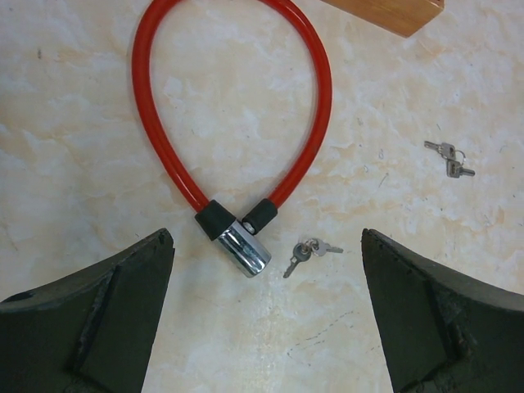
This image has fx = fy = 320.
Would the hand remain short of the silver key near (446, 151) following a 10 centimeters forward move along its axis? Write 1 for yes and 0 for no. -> 1
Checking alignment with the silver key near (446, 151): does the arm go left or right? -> right
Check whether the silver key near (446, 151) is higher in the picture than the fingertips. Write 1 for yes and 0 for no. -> 1
